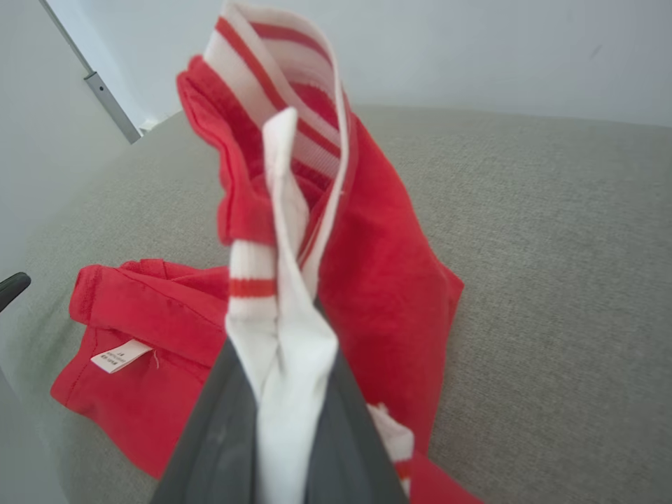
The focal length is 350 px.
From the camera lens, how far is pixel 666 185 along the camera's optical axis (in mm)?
224

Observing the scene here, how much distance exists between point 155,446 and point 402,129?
319mm

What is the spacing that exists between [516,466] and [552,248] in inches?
4.72

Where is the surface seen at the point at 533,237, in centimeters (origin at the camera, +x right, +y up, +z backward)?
(11.3, 0.8, -21.5)

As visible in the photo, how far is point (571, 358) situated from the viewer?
0.167m

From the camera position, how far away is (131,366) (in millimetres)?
216

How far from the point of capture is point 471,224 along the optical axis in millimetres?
232

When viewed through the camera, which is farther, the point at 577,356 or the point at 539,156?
the point at 539,156

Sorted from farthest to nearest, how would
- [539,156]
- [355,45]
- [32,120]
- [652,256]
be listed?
[32,120] → [355,45] → [539,156] → [652,256]

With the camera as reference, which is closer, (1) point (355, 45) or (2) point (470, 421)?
(2) point (470, 421)

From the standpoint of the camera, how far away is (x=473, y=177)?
10.36 inches

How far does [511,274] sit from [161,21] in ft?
2.695

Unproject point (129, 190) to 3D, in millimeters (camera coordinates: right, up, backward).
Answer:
(-242, 73, -384)

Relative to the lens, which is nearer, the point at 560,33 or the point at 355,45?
the point at 560,33

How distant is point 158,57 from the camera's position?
0.771m

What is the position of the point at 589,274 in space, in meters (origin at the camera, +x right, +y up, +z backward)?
(0.131, -0.012, -0.193)

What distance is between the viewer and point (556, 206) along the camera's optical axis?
22.8 cm

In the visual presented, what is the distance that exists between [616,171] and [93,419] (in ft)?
1.250

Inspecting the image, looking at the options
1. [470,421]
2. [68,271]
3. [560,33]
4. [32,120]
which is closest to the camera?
[470,421]

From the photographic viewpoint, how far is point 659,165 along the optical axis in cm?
23.9

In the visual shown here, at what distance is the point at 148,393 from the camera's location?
20.2 cm

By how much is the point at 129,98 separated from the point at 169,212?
2.712ft

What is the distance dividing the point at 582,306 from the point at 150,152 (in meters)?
0.465
